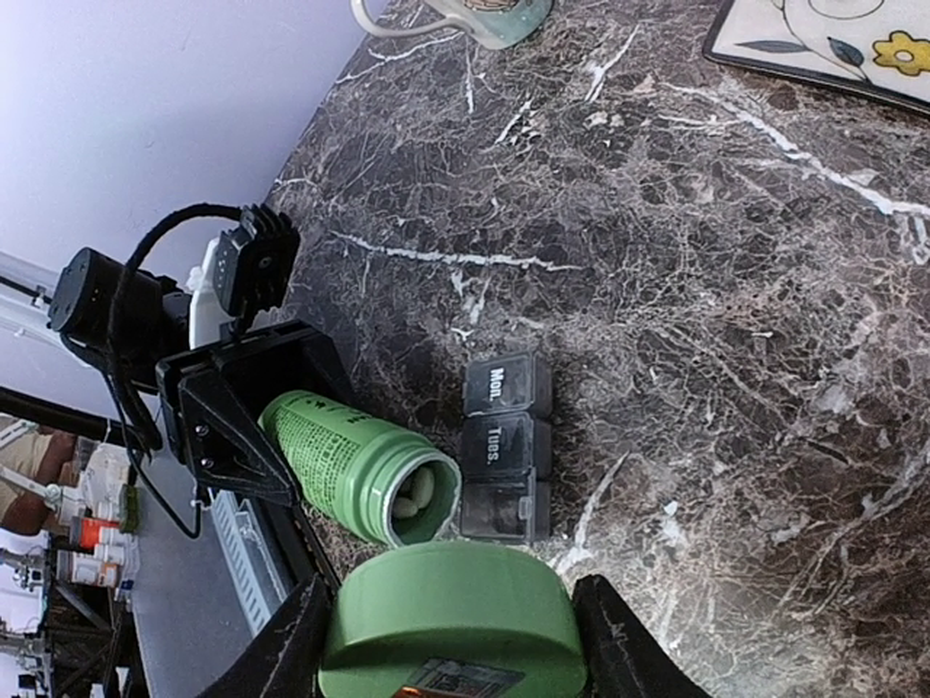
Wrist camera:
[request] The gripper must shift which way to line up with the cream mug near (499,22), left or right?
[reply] My answer: right.
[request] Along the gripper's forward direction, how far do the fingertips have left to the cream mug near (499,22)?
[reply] The cream mug near (499,22) is 34 centimeters ahead.
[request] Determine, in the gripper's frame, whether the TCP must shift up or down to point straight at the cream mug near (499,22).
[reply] The gripper should go up.
